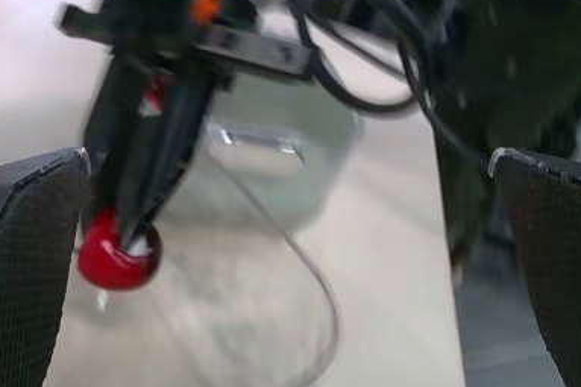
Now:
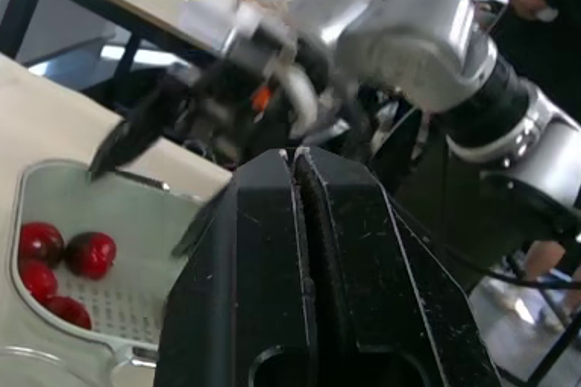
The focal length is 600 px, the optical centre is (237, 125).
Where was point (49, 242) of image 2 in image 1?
hidden
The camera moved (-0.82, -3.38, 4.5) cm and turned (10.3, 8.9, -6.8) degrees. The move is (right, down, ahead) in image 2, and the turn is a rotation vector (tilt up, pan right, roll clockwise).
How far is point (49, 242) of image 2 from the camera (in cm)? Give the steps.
Same point in image 1: hidden, so can't triangulate
Estimated depth: about 35.4 cm
